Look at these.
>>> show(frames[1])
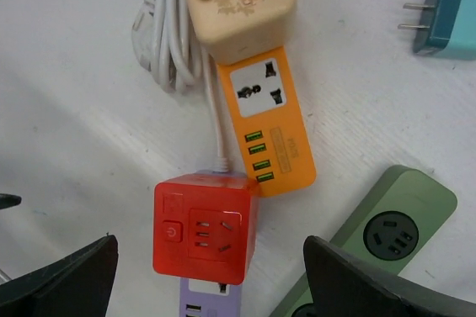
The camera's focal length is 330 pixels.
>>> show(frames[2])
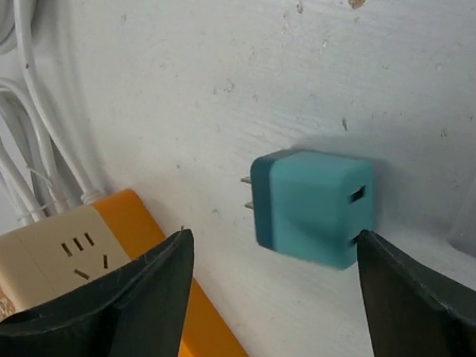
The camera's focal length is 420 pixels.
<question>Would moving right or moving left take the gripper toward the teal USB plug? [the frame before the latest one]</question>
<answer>right</answer>
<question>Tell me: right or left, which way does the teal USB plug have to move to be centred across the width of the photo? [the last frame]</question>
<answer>left</answer>
